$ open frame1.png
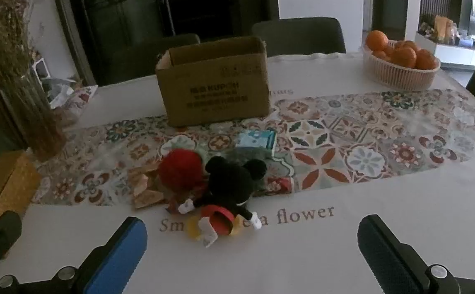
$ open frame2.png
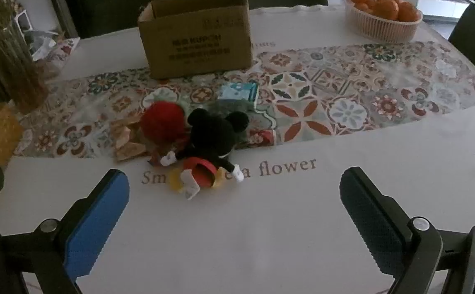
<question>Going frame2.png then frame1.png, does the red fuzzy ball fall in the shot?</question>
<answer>yes</answer>
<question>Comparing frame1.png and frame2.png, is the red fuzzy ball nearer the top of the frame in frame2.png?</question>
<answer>yes</answer>
